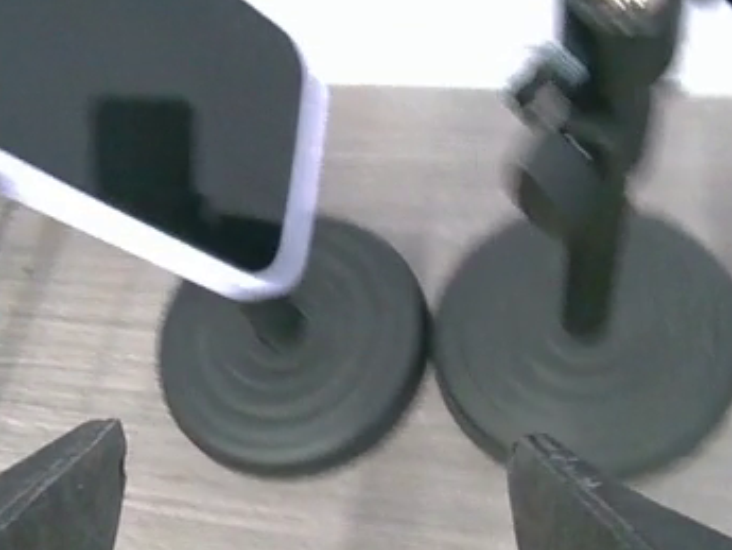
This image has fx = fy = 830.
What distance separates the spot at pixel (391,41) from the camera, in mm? Around 427 mm
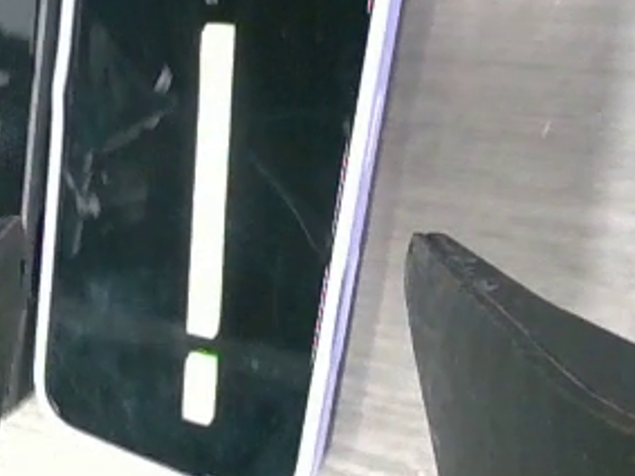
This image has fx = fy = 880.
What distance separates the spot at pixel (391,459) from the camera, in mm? Around 207 mm
